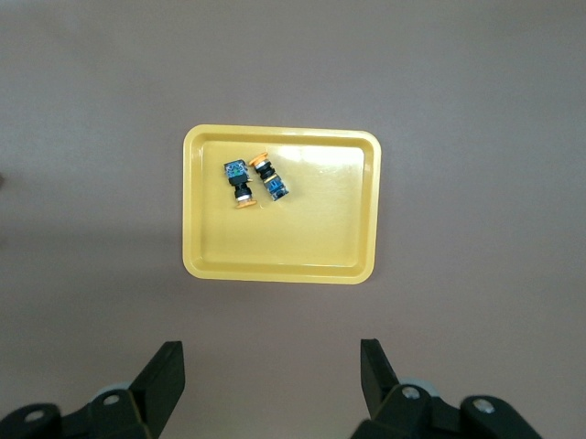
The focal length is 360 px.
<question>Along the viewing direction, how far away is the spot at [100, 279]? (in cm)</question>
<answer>65 centimetres</answer>
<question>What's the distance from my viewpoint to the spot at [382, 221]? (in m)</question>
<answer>0.63 metres</answer>
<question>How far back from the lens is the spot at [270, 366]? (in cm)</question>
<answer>66 centimetres</answer>
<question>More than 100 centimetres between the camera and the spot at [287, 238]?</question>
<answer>No</answer>
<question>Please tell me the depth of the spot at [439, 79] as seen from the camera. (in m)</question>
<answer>0.61 metres</answer>
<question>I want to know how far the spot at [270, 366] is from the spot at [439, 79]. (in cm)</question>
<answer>60 centimetres</answer>
